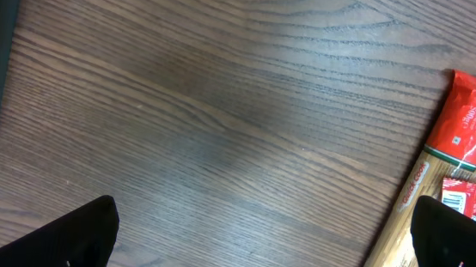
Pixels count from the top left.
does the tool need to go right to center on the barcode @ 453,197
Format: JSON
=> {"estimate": true}
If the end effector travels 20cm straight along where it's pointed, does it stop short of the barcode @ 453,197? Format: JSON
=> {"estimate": false}
